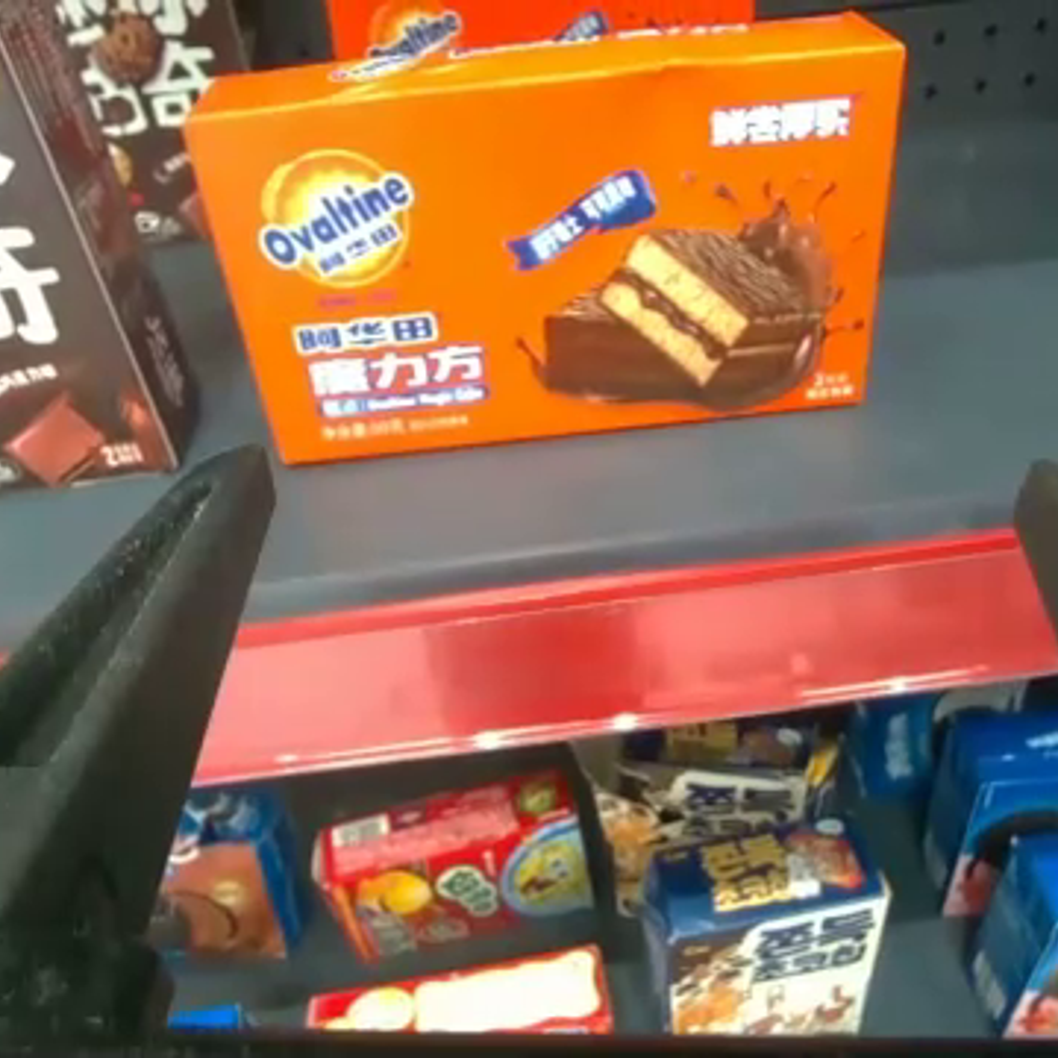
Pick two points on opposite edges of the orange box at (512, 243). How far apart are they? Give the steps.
Real size: about 17.6 cm
Opposite edges: (226, 273), (886, 206)
Size in the image = sqrt((886 - 226)^2 + (273 - 206)^2) = 663 px
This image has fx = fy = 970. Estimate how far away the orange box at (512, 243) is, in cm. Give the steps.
Depth = focal length * real size / size in the image = 970 * 17.6 / 663 = 25.7 cm
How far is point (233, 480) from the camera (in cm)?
11.3
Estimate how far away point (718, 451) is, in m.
0.282
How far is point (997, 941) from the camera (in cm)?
53.4
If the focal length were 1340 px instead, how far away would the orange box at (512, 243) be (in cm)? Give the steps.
Depth = focal length * real size / size in the image = 1340 * 17.6 / 663 = 35.6 cm
